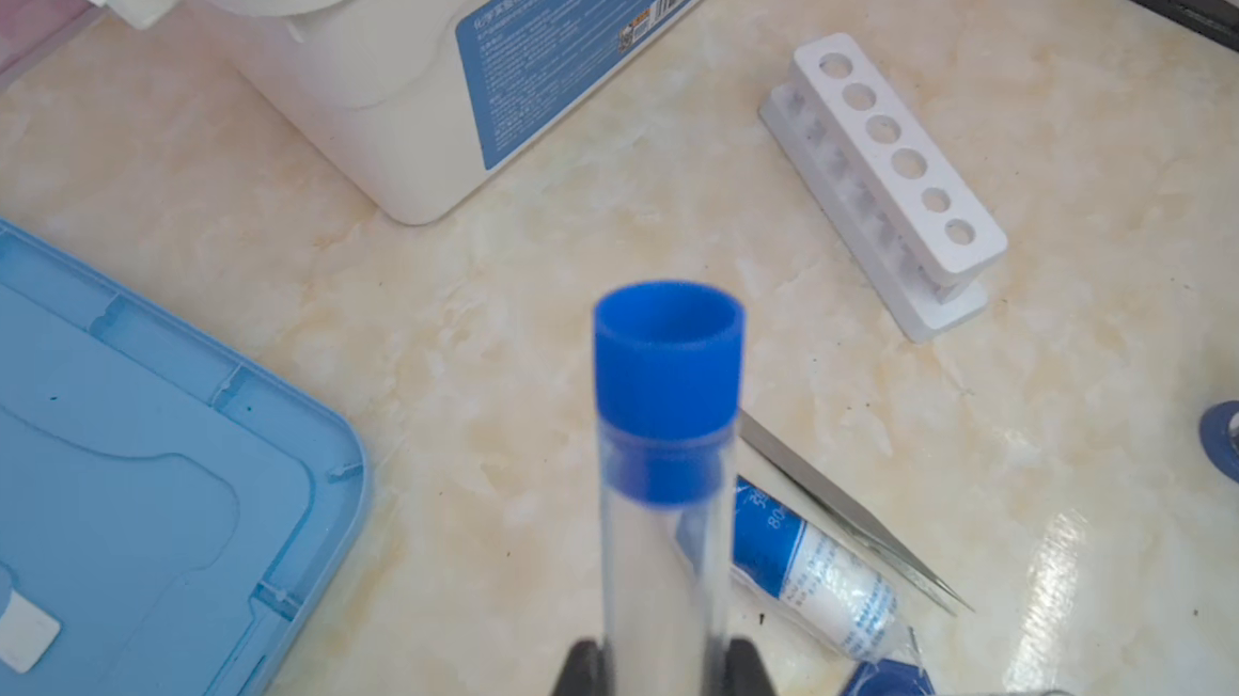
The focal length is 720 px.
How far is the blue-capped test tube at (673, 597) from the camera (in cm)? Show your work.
Real span ≈ 1.3 cm
Opposite edges: (605, 597), (724, 597)
Span in pixels = 724 − 605 = 119 px
Distance from the camera = focal length × real span ÷ span in pixels = 720 × 1.3 ÷ 119 = 7.9 cm
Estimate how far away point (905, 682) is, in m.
0.286
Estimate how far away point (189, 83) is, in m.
0.418
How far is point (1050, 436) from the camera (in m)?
0.340
